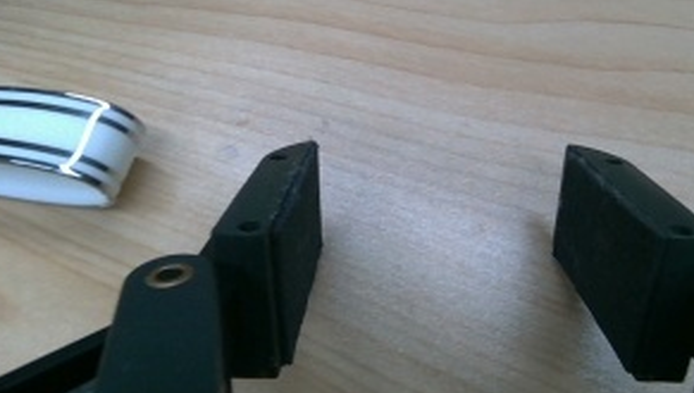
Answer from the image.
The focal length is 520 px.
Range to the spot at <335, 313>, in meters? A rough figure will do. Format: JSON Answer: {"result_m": 0.10}
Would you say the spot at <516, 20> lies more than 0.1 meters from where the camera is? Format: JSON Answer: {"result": true}
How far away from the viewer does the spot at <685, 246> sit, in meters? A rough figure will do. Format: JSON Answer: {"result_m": 0.06}
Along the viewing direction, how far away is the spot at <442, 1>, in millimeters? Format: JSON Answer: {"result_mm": 139}
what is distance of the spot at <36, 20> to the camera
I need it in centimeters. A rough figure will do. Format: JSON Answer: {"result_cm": 15}
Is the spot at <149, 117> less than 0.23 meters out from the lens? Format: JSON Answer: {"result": true}
